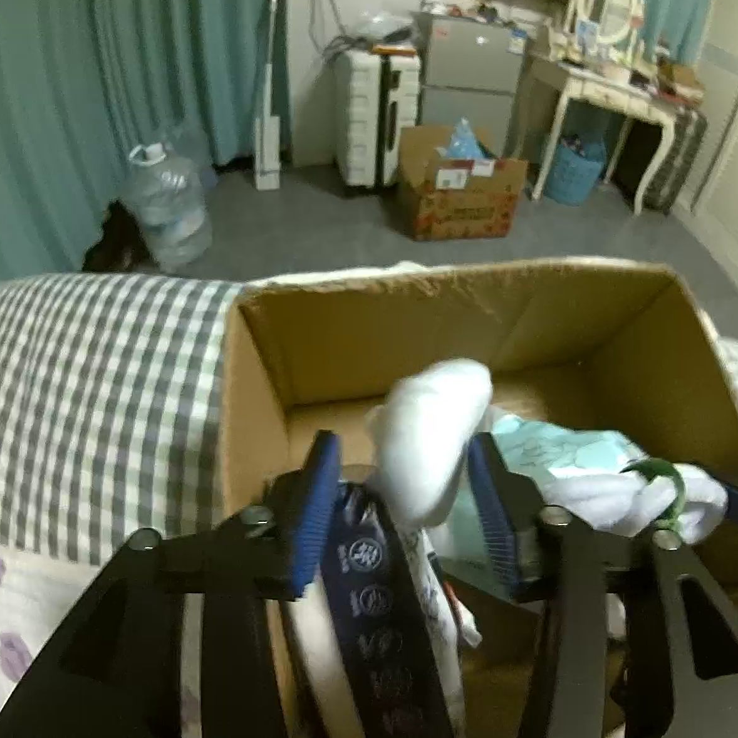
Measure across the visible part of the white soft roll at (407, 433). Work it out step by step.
True span ≈ 2.8 cm
Endpoints: (375, 421), (463, 455)
Span in the image = √((463 - 375)² + (455 - 421)²) = 94 px
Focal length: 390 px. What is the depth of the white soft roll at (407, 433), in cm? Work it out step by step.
Depth = focal length · true span / span in the image = 390 · 2.8 / 94 = 11.6 cm
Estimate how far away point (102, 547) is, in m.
0.156
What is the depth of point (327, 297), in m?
0.142
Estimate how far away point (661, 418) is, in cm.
18.5
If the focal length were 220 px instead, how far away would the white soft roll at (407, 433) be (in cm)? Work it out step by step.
Depth = focal length · true span / span in the image = 220 · 2.8 / 94 = 6.6 cm
